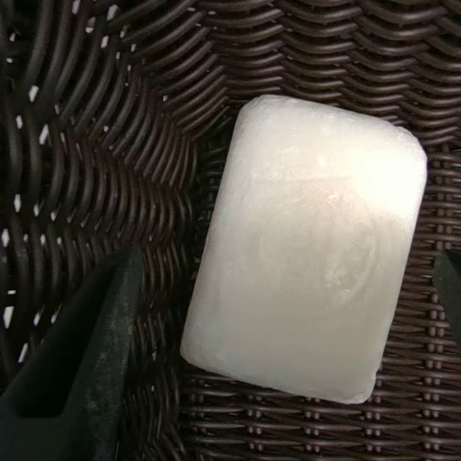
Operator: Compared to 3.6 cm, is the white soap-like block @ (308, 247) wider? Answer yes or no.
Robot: Yes.
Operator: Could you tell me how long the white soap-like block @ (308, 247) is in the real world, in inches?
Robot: close to 3.4 in
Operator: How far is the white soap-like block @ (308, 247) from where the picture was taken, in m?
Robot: Maybe 0.147 m.
